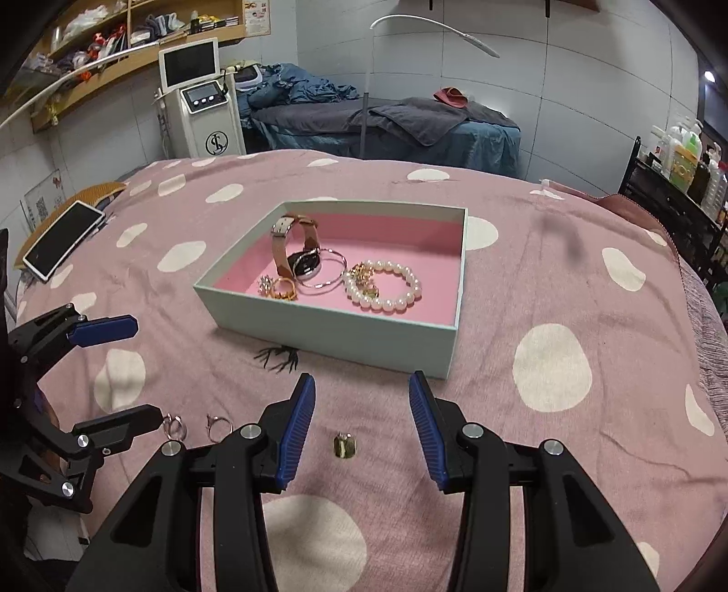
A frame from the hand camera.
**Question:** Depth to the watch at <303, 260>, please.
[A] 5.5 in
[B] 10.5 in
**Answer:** B

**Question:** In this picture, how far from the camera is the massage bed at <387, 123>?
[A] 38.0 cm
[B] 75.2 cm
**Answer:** B

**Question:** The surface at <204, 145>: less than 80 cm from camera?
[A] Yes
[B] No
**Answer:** B

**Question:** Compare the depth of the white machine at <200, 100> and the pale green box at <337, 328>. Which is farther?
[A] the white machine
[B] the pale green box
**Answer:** A

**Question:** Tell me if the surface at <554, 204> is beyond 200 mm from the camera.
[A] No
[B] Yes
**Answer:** B

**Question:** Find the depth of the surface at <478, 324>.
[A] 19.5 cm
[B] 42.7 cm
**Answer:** A

